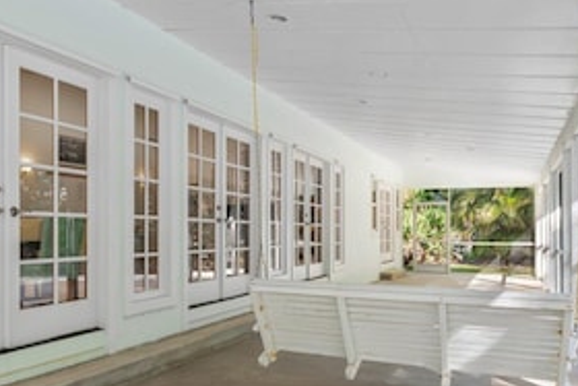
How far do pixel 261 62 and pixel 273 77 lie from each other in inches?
23.0

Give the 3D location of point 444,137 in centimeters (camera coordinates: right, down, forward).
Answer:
(242, -85, 969)

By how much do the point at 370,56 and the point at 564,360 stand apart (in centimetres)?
322

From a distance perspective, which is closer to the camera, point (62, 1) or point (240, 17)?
point (62, 1)

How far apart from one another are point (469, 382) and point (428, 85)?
10.4 feet

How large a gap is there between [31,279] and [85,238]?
63 centimetres

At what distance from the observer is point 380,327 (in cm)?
327

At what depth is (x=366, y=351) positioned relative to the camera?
3.39 m

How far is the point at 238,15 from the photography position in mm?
4467

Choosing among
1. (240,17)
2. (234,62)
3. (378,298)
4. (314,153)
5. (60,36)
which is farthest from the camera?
(314,153)

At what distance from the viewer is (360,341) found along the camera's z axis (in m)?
3.37

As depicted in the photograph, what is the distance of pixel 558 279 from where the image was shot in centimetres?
836

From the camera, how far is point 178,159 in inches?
203

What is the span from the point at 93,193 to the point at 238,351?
82.1 inches

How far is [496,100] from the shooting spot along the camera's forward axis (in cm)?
671

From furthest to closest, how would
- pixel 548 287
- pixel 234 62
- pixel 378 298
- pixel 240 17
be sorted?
pixel 548 287 > pixel 234 62 > pixel 240 17 > pixel 378 298

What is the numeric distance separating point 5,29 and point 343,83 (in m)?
3.83

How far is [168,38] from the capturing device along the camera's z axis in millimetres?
5051

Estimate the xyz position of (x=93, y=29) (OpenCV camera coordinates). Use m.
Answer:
(-1.44, -1.17, 4.07)

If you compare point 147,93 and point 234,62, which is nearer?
point 147,93

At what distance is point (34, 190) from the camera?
3583 millimetres

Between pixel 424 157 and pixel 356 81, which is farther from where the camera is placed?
pixel 424 157

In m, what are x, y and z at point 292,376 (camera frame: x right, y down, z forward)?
(0.00, 1.44, 4.35)
